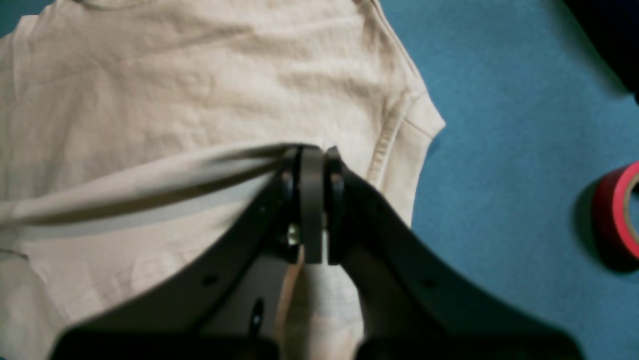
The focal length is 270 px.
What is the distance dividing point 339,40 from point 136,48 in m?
0.146

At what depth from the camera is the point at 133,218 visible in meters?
0.165

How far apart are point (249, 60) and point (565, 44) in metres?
0.178

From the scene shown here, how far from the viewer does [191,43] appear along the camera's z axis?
185 mm

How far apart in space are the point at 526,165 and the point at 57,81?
319mm

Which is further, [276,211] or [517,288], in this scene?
[517,288]

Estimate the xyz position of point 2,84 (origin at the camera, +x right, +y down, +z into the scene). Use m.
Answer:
(-0.261, -0.079, 0.220)

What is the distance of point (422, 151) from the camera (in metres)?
0.143

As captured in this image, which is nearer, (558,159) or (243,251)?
(243,251)

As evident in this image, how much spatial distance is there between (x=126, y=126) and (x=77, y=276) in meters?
0.100

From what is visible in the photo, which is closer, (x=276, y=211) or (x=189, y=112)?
(x=276, y=211)

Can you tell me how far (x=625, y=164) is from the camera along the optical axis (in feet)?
0.424

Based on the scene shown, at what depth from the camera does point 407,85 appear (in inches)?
5.86

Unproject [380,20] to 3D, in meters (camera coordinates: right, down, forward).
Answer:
(0.036, -0.093, 0.158)

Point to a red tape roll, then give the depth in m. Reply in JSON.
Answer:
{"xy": [616, 214], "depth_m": 0.115}

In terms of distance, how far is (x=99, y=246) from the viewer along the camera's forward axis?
0.171m

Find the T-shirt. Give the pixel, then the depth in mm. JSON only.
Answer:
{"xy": [174, 90], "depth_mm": 182}

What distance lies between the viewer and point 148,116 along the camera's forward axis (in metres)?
0.183

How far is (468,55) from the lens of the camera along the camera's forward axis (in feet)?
0.501
